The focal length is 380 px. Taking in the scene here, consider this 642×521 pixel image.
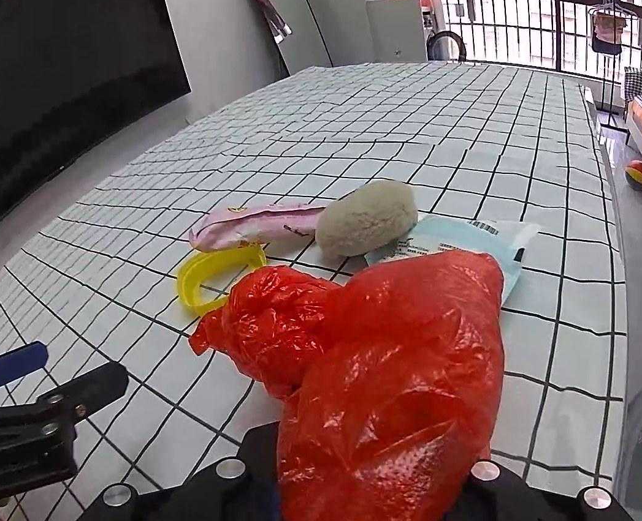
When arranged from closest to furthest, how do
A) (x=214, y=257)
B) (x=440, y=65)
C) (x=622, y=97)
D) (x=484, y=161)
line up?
1. (x=214, y=257)
2. (x=484, y=161)
3. (x=440, y=65)
4. (x=622, y=97)

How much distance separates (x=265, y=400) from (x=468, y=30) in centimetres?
406.8

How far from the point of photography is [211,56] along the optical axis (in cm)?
170.6

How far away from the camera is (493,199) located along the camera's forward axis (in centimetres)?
31.2

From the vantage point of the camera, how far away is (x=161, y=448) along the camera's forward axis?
0.610ft

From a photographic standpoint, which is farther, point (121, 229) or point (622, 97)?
point (622, 97)

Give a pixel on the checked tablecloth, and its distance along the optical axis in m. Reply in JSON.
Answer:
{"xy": [416, 140], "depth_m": 0.450}

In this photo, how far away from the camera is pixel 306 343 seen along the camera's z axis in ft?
0.408

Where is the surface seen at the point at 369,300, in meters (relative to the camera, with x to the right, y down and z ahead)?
(0.014, 0.011, 0.106)

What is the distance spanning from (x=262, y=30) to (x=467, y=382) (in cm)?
238.6

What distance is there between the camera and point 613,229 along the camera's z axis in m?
0.251

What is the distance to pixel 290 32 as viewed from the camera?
6.377 ft

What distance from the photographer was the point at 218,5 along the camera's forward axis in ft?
5.383

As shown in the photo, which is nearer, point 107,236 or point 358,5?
point 107,236

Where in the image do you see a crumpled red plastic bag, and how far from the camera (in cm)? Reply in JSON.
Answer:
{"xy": [385, 385], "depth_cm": 8.1}

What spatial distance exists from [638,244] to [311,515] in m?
1.820

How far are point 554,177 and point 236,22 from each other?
6.766ft

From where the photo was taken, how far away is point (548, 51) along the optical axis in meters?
2.791

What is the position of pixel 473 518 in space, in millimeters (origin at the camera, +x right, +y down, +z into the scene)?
(30, 52, 58)
